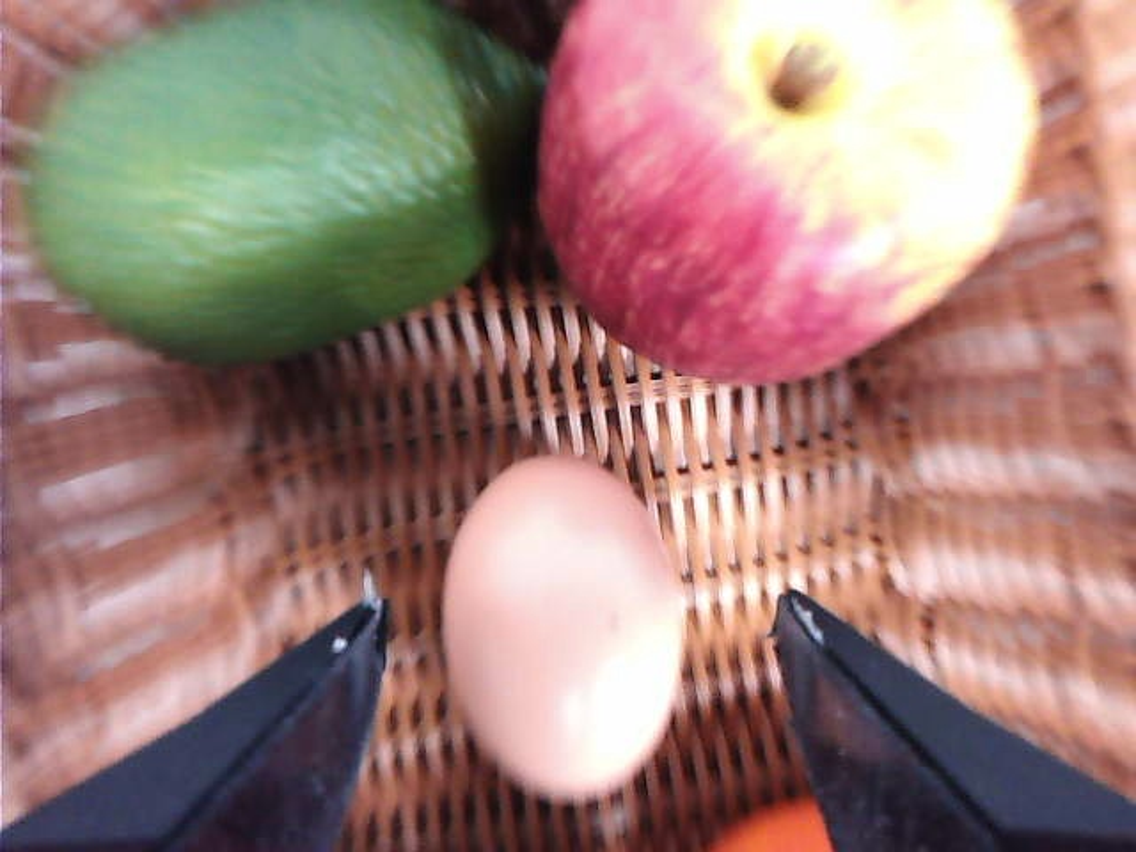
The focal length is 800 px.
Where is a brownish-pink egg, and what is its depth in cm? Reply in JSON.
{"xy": [561, 602], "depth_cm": 13.1}
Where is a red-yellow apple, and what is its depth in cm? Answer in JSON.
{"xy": [774, 176], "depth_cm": 9.7}
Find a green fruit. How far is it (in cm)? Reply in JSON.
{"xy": [281, 173], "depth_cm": 11.3}
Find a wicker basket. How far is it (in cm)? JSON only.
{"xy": [941, 487], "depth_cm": 15.5}
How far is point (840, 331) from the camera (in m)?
0.11
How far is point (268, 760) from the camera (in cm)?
8.5
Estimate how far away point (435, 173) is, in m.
0.12
